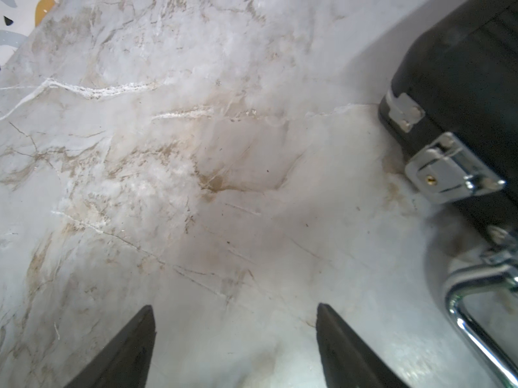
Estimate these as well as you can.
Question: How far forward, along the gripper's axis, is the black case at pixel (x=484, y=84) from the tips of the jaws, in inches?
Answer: 1.0 inches

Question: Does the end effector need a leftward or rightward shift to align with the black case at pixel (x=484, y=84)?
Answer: Right

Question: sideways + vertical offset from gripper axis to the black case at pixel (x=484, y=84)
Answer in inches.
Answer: 3.5 inches to the right and 3.4 inches up

